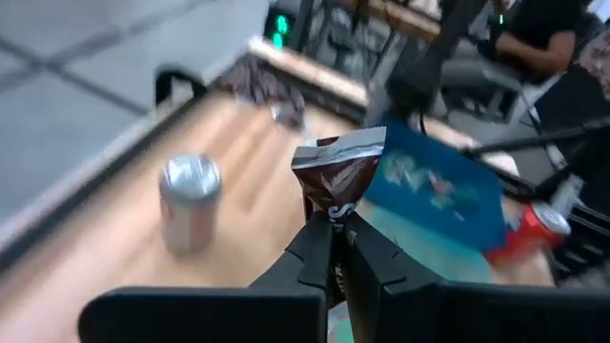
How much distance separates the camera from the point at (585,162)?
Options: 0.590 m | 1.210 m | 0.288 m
0.590 m
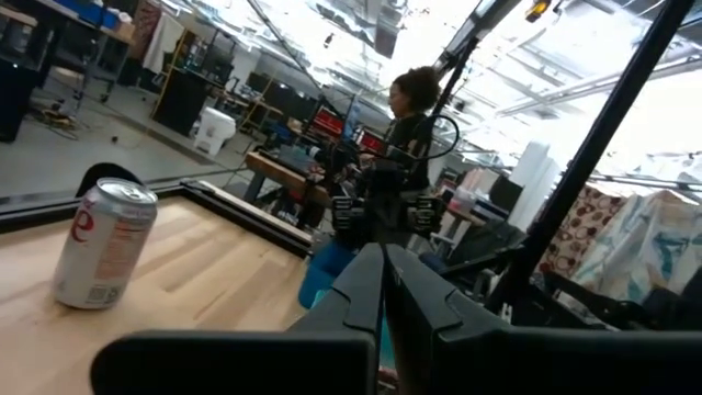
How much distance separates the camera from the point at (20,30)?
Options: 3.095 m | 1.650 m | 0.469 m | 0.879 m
3.095 m
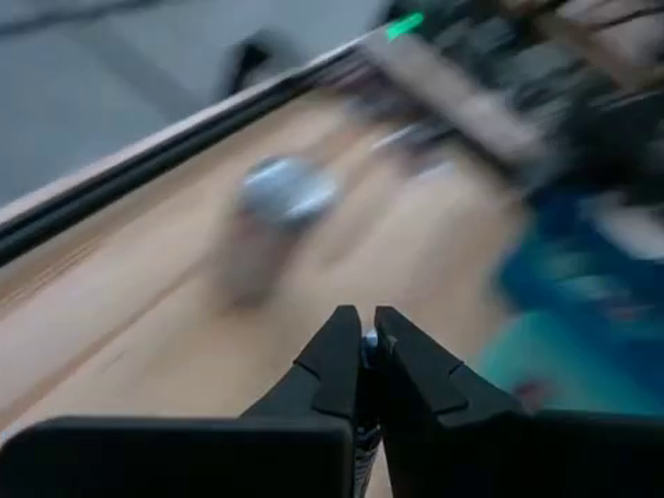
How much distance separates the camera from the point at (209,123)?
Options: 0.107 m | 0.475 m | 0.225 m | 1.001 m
0.475 m
